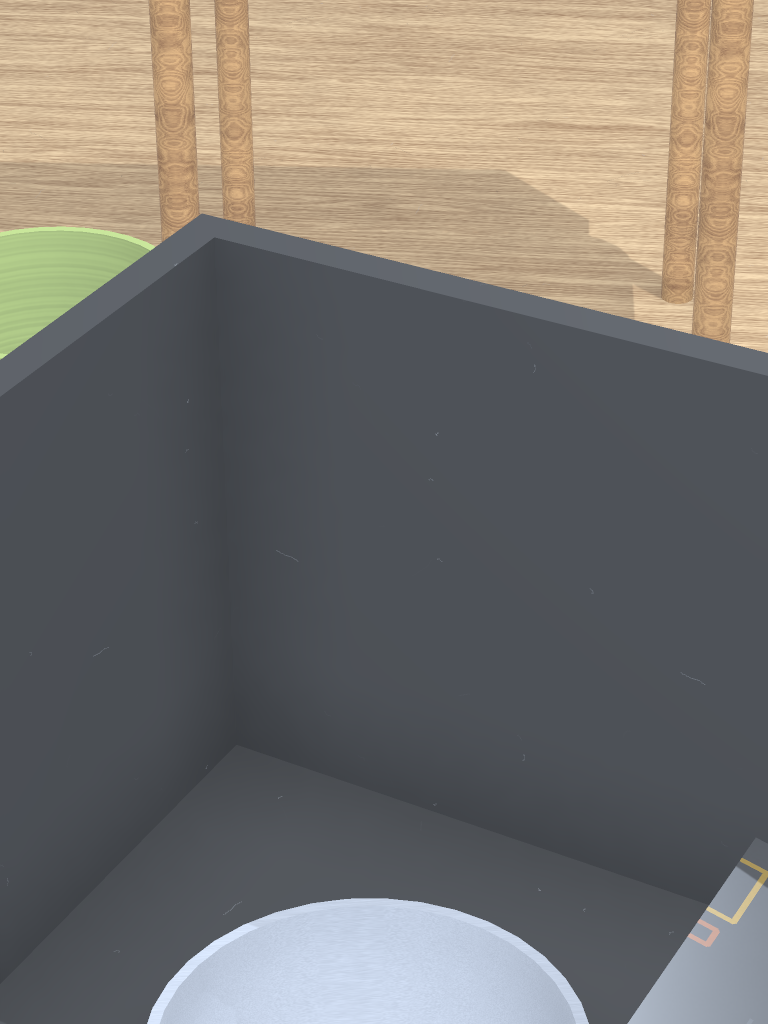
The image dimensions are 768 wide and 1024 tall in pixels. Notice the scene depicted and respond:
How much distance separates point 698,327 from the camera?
1.951 m

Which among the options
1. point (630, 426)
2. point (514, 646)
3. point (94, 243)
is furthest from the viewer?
point (94, 243)

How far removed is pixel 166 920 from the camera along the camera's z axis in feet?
2.433

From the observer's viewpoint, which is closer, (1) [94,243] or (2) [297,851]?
(2) [297,851]

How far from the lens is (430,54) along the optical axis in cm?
283.4

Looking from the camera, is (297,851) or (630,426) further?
(297,851)

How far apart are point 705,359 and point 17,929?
9.30 inches

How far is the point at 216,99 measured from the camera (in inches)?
107.86

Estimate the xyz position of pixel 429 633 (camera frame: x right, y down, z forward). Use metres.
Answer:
(0.012, 0.033, 0.749)

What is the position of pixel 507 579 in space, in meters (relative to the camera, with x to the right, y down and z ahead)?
(0.033, 0.018, 0.725)

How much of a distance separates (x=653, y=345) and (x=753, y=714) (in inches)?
4.14

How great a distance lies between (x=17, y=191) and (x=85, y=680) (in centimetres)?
189.4

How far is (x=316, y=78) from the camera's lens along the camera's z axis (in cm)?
278.3

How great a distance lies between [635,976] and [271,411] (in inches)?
7.06

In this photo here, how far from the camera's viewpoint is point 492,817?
77.0cm

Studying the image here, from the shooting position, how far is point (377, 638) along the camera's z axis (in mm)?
759

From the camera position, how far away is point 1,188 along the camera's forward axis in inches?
101.09

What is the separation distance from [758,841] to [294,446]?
0.574ft

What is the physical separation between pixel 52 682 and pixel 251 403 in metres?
0.096

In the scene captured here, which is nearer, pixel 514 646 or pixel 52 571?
pixel 52 571

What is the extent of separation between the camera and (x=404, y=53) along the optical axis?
2.837 meters

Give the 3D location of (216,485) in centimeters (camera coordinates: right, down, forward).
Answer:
(-4.6, -0.7, 75.5)

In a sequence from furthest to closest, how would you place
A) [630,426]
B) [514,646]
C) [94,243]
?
[94,243]
[514,646]
[630,426]
